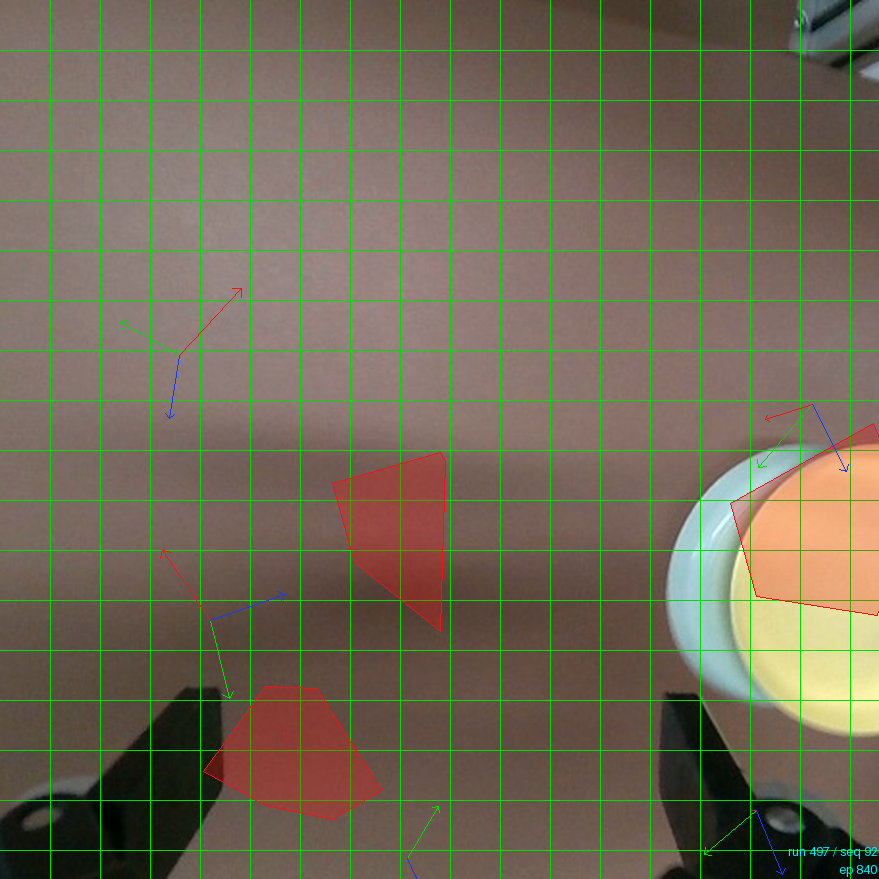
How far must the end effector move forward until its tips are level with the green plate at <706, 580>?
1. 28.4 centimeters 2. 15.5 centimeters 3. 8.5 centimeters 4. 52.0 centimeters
1
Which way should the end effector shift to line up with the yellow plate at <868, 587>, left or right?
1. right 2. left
1
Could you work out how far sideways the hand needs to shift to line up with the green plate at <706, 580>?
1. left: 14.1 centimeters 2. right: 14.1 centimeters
2
